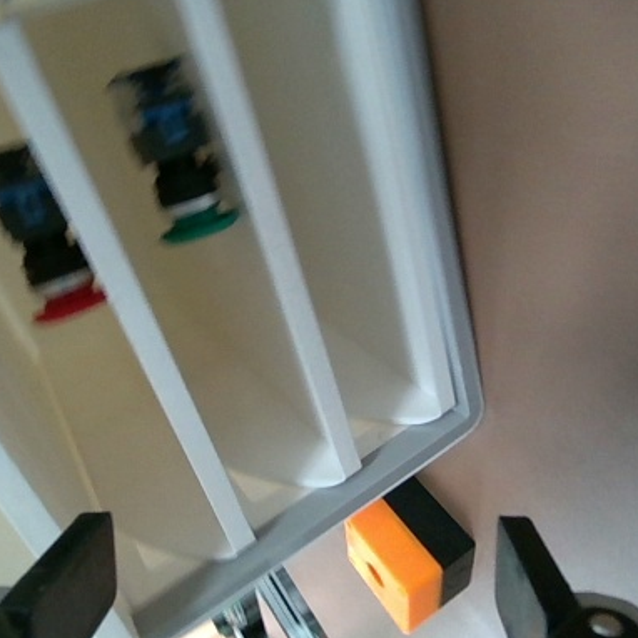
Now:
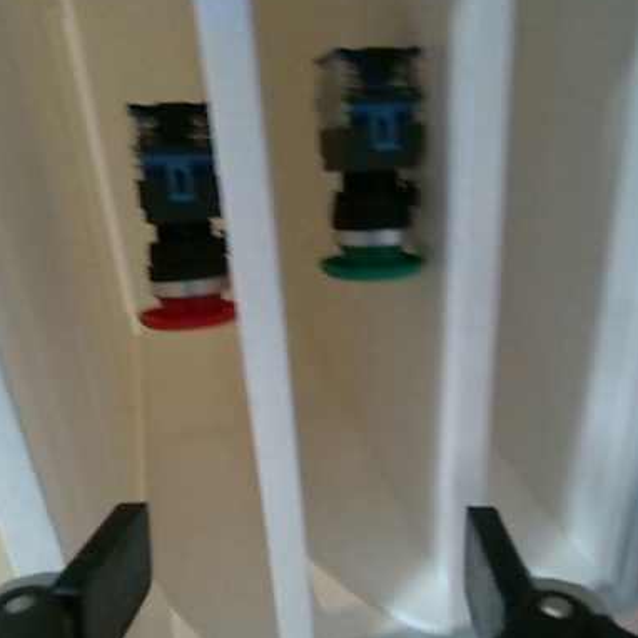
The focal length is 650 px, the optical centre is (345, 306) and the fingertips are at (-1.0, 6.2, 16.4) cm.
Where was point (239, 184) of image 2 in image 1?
[75, 197]
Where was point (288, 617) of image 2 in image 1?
[224, 514]
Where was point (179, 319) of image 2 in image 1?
[64, 309]
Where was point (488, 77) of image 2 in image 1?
[225, 72]
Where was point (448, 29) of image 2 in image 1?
[189, 42]
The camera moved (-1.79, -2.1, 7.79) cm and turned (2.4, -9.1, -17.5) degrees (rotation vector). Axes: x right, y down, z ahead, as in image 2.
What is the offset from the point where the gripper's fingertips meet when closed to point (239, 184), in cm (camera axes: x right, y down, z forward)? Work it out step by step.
Same point in image 1: (75, 197)
Lens distortion: small, but the point shifts too little to triangulate reliably
Estimated depth ≈ 15.3 cm
Right of the camera = (x - centre x) × depth / focal length = (239 - 345) × 15.3 / 650 = -2.5 cm
Down from the camera = (y - centre y) × depth / focal length = (184 - 306) × 15.3 / 650 = -2.9 cm
Offset = (right, down, depth) - fingertips = (-2.5, -2.9, 15.3) - (-1.0, 6.2, 16.4) = (-1.5, -9.1, -1.1) cm
Between the fingers? no
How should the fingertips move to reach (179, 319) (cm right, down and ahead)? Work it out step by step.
Same point in image 1: (64, 309)
Lens distortion: small
Without the rotation = (64, 309) rotated by (-2.4, 9.1, 17.5) degrees = (186, 270)
Disparity in y = 270 - 319 = -49 px
Pixels from centre = 270 - 306 = -36 px
Depth = (focal length × move down - pixels from centre × move ahead) / disparity = (650 × (-2.1) - (-36) × 7.79) / (-49) = (-1365 - (-280.44)) / (-49) = -1084.56 / (-49) = 22.1 cm
Right of the camera = (x - centre x) × depth / focal length = (179 - 345) × 22.1 / 650 = -5.6 cm
Down from the camera = (y - centre y) × depth / focal length = (319 - 306) × 22.1 / 650 = 0.4 cm
Offset = (right, down, depth) - fingertips = (-5.6, 0.4, 22.1) - (-1.0, 6.2, 16.4) = (-4.6, -5.8, 5.7) cm
Between the fingers? no
